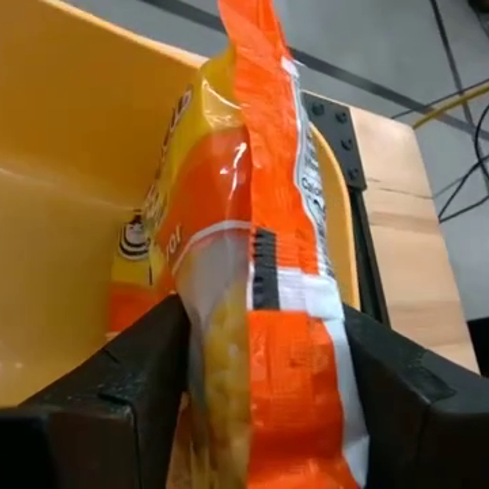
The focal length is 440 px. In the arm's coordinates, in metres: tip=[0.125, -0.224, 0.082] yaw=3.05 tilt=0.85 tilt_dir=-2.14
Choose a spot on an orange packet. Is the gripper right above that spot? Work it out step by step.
Orange packet: at (260, 272)
Spot straight below the gripper: (261, 316)
Error right in the image ≈ -0.017 m
Error up in the image ≈ 0.001 m
Image right, in the arm's axes = (cos(yaw), sin(yaw)) = (cos(3.05), sin(3.05)) = (-0.996, 0.091)
Image up, in the arm's axes = (-sin(yaw), cos(yaw)) = (-0.091, -0.996)
Move = error right × image right + error up × image up = -0.017 × (-0.996, 0.091) + 0.001 × (-0.091, -0.996) = (0.017, -0.003) m
New position = tip + move = (0.125, -0.224) + (0.017, -0.003) = (0.142, -0.227) m
Length of the move = √(0.017² + (-0.003)²) = 0.017 m
Lined up (within 0.02 m)? 0.017 < 0.02, so yes
